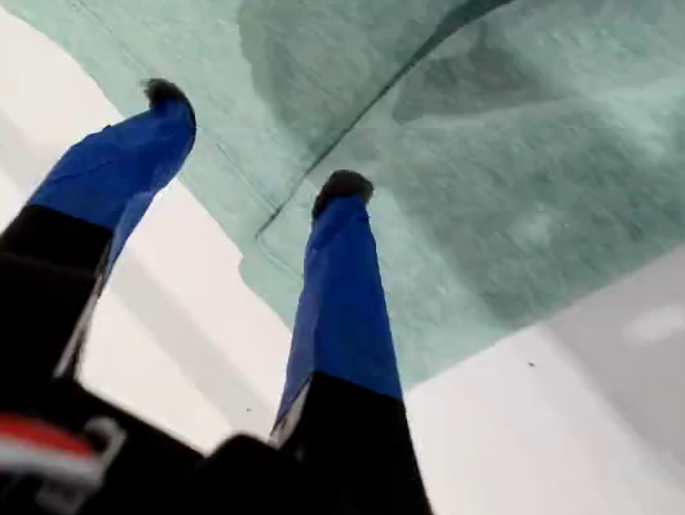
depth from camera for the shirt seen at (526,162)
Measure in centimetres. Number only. 17.5
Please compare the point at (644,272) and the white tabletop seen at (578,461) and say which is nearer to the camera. point at (644,272)
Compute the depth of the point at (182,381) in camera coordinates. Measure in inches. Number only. 12.5
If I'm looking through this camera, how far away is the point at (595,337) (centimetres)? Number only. 19.4
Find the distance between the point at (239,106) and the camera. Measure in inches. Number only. 8.7
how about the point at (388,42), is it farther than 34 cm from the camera no
